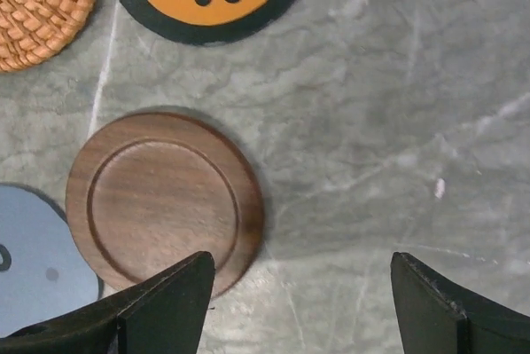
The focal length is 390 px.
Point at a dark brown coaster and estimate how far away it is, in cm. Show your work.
Position in the image: (164, 195)
Endpoints: (67, 195), (263, 210)
Size in the image = √((263 − 67)² + (210 − 195)²) = 197 px
Actual size ≈ 8.9 cm
Depth = focal length × actual size / size in the image = 390 × 8.9 / 197 = 17.6 cm
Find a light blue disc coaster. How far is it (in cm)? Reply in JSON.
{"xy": [15, 279], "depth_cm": 18.8}
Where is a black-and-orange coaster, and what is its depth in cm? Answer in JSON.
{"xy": [188, 21], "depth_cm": 15.7}
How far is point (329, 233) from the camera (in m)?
0.18
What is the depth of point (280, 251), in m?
0.18
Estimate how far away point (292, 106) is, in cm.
16.5
